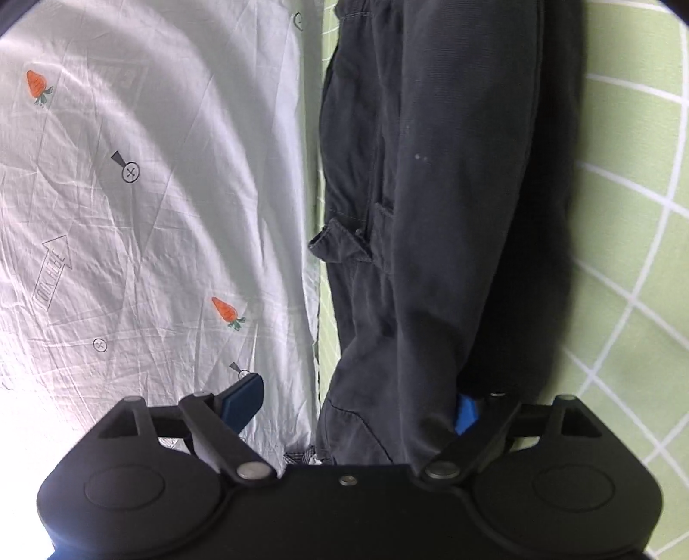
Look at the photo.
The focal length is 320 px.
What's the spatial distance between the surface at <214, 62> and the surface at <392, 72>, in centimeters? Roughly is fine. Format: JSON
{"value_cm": 29}
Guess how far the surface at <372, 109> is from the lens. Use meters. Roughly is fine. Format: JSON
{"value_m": 0.19}
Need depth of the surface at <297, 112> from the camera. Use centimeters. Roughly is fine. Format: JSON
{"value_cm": 36}
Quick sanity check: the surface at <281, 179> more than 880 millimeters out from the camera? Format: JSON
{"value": false}
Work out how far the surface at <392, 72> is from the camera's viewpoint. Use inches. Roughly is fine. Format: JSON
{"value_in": 6}
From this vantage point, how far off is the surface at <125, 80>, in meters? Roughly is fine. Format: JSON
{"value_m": 0.25}
